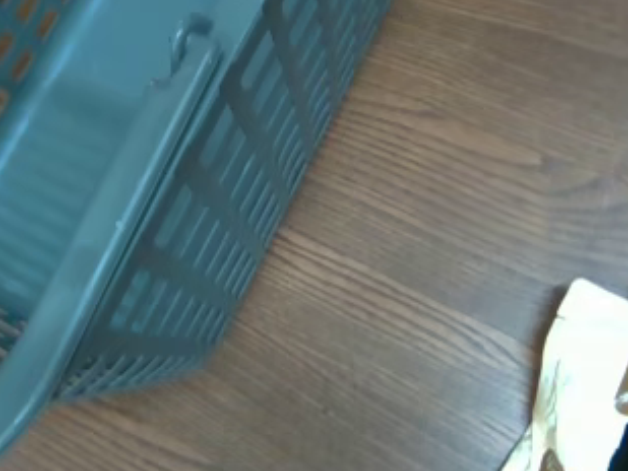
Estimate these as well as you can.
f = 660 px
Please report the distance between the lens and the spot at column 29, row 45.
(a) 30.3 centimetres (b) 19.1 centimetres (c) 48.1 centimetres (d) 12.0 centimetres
c
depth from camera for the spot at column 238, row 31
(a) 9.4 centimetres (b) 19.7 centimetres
b
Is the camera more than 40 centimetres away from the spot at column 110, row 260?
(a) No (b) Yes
a
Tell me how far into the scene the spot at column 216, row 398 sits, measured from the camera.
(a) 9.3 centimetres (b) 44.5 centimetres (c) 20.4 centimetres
b
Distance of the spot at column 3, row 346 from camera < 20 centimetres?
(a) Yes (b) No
b
